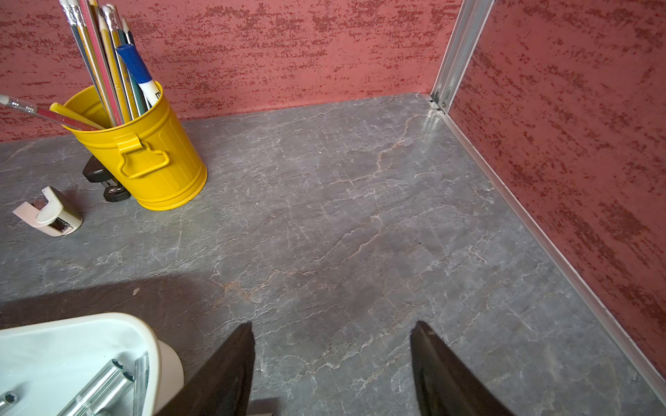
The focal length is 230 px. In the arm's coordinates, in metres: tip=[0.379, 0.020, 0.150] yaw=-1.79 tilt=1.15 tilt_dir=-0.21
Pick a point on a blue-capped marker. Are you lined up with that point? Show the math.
Blue-capped marker: pixel (128, 52)
Where the gripper would land, going straight down: (333, 374)
Error right in the picture ≈ -0.198 m
Error up in the picture ≈ 0.228 m
Picture right, in the arm's axes = (cos(yaw), sin(yaw)) = (cos(-1.79), sin(-1.79)) = (-0.217, -0.976)
Picture up, in the arm's axes = (-sin(yaw), cos(yaw)) = (0.976, -0.217)
Move = error right · picture right + error up · picture up = -0.198 · (-0.217, -0.976) + 0.228 · (0.976, -0.217) = (0.265, 0.144) m
Goal = tip + move = (0.379, 0.020) + (0.265, 0.144) = (0.644, 0.164) m
Distance to move = √(0.265² + 0.144²) = 0.302 m
Lined up (within 0.02 m)? 0.302 ≥ 0.02, so no
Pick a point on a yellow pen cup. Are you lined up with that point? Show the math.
Yellow pen cup: pixel (146, 152)
Where the gripper would land, going straight down: (333, 374)
Error right in the picture ≈ -0.189 m
Error up in the picture ≈ 0.166 m
Picture right, in the arm's axes = (cos(yaw), sin(yaw)) = (cos(-1.79), sin(-1.79)) = (-0.217, -0.976)
Picture up, in the arm's axes = (-sin(yaw), cos(yaw)) = (0.976, -0.217)
Move = error right · picture right + error up · picture up = -0.189 · (-0.217, -0.976) + 0.166 · (0.976, -0.217) = (0.203, 0.148) m
Goal = tip + move = (0.379, 0.020) + (0.203, 0.148) = (0.582, 0.168) m
Distance to move = √(0.203² + 0.148²) = 0.251 m
Lined up (within 0.02 m)? 0.251 ≥ 0.02, so no
